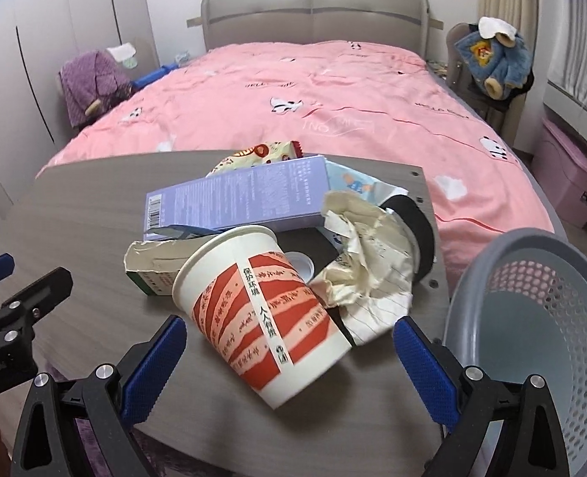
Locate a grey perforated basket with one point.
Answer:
(545, 321)

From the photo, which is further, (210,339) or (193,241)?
(193,241)

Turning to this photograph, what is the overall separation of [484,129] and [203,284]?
0.859m

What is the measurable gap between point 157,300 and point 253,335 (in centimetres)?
11.7

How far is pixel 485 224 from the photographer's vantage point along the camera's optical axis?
336 mm

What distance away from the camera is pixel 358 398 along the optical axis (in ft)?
0.430

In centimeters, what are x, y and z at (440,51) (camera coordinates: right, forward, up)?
(122.4, 148.3, 157.3)

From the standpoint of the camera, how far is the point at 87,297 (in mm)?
181

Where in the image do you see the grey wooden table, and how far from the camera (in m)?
(78, 215), 0.260 m

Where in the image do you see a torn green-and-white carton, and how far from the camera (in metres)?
(155,262), 0.160 metres

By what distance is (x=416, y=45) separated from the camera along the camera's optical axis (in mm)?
1487

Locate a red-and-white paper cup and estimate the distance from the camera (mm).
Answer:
(261,308), 110 mm

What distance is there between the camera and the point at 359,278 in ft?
0.483

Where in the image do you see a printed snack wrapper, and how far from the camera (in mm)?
[265,152], 234 mm

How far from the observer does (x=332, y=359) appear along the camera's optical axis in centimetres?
10.3

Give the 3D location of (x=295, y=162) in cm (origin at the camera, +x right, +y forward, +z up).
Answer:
(0.1, 17.7, 5.3)

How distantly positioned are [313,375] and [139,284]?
0.473 ft

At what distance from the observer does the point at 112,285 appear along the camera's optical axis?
19.0 cm

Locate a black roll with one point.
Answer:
(417, 223)

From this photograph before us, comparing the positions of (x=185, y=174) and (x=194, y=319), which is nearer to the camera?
(x=194, y=319)

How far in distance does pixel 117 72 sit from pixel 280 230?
1.896 metres

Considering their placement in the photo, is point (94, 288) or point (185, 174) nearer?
point (94, 288)

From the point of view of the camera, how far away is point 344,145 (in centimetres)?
43.3
